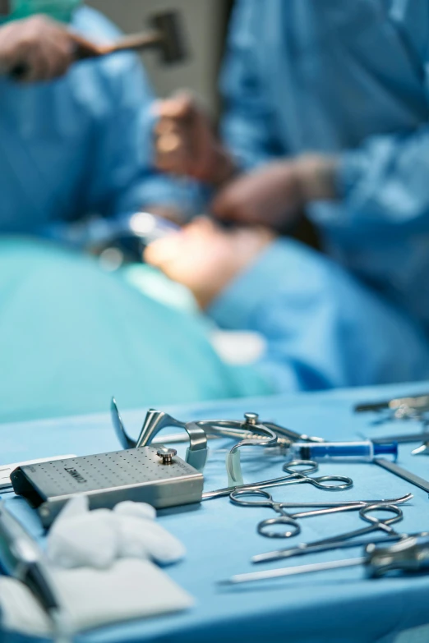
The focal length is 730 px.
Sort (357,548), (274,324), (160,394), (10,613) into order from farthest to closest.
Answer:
(274,324) → (160,394) → (357,548) → (10,613)

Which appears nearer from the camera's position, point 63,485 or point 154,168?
point 63,485

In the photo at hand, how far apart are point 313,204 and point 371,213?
0.18m

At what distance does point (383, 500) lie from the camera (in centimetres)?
60

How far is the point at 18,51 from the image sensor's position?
45.1 inches

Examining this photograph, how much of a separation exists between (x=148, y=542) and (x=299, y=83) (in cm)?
151

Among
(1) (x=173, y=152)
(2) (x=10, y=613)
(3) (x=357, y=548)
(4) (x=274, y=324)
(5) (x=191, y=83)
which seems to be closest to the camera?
(2) (x=10, y=613)

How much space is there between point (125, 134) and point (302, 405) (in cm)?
122

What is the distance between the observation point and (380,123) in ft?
5.58

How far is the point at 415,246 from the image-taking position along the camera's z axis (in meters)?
1.65

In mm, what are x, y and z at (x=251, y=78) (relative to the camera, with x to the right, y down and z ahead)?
(104, -694, 2070)

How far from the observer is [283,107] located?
6.20 feet

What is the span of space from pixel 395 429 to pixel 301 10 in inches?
45.5

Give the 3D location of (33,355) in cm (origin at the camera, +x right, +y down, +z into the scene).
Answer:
(-25, 5, 101)

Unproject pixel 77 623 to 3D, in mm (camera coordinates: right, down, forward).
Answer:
(-76, 169, 405)

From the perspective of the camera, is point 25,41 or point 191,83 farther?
point 191,83

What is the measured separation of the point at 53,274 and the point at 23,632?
0.83 m

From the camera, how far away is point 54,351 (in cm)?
102

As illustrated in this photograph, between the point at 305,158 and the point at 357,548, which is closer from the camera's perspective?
the point at 357,548

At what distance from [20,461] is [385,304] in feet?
3.72

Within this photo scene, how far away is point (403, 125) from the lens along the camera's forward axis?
1669 mm

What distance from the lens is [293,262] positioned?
5.27 ft

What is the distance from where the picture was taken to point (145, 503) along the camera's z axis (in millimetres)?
560
